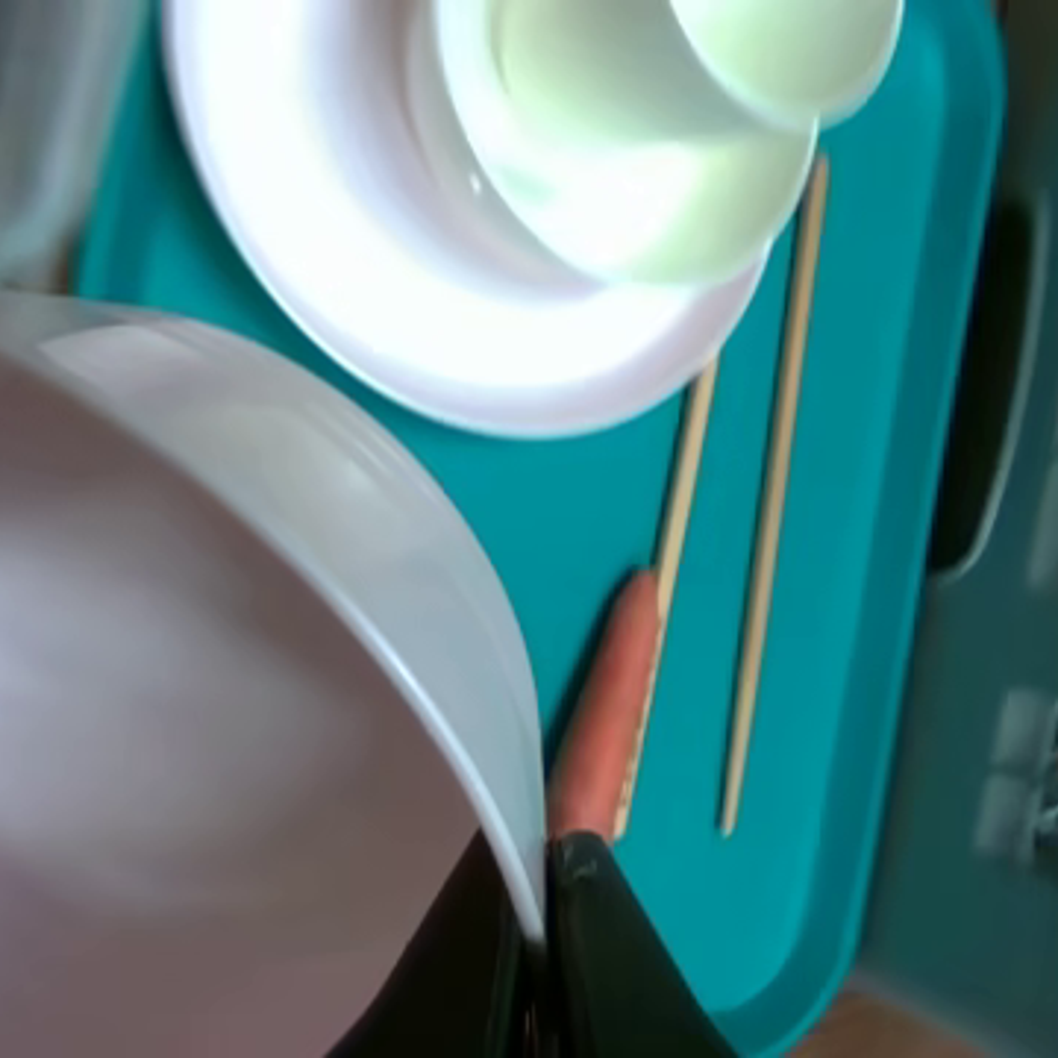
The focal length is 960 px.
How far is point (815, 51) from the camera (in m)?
0.212
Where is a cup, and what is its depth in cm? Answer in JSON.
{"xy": [633, 72], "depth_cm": 21.3}
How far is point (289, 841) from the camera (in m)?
0.138
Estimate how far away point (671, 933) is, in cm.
33.6
